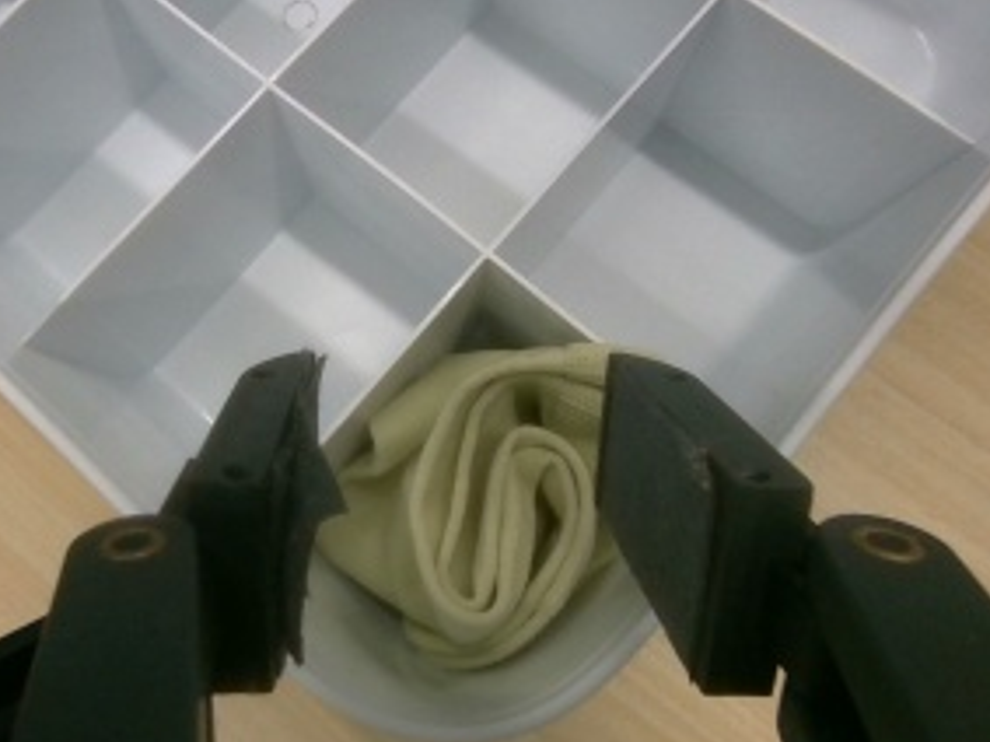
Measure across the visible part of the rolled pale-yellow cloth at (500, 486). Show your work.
True span ≈ 5.3 cm
Opposite edges: (402, 388), (590, 576)
Apparent span = √((590 - 402)² + (576 - 388)²) = 266 px
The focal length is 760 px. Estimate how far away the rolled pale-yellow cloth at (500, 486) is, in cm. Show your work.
Depth = focal length × true span / apparent span = 760 × 5.3 / 266 = 15.1 cm
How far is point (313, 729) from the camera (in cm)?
19.2
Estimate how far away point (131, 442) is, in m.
0.16
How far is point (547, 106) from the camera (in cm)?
21.6
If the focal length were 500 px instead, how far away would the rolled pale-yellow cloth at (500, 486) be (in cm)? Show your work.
Depth = focal length × true span / apparent span = 500 × 5.3 / 266 = 10.0 cm
